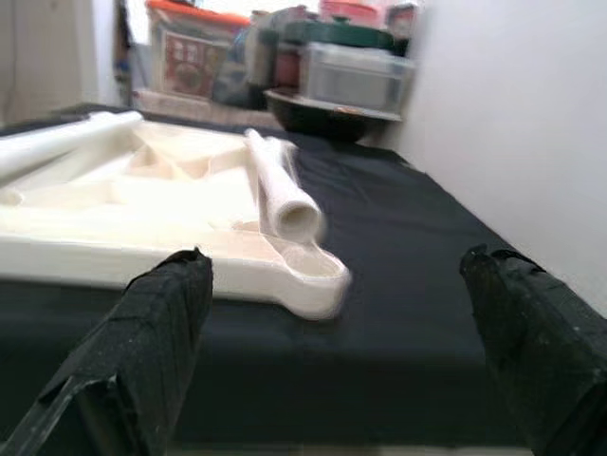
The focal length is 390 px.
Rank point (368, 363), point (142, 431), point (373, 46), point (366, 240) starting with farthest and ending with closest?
point (373, 46), point (366, 240), point (368, 363), point (142, 431)

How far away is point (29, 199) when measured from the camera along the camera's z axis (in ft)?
1.175

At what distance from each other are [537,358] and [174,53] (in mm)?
1456

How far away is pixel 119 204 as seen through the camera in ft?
1.466

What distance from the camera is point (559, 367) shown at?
0.065 metres

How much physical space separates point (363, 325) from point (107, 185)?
0.326 metres

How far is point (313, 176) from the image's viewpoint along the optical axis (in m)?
0.705

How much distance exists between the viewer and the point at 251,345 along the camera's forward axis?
27.6cm

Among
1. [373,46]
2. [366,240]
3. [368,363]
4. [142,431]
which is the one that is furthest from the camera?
[373,46]

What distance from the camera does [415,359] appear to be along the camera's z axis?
11.57 inches

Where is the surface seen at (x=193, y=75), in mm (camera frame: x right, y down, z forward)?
(-387, -514, 1333)

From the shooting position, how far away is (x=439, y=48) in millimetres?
884

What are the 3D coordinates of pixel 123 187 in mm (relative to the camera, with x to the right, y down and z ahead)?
(-213, -42, 452)

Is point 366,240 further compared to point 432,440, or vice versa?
point 366,240

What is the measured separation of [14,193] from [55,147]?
109mm

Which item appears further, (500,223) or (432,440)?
(500,223)

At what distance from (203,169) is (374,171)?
37.9 cm

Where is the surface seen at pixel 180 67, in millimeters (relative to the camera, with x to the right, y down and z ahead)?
(-427, -536, 1322)

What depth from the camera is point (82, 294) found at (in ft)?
0.955

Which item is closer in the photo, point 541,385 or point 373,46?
point 541,385

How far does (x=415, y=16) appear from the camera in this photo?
1010mm

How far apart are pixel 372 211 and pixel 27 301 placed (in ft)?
1.446

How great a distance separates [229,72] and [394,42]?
58.2cm
